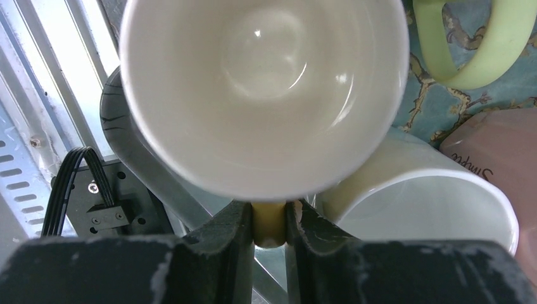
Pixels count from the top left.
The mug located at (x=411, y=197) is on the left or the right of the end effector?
right

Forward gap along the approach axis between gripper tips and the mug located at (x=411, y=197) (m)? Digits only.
0.015

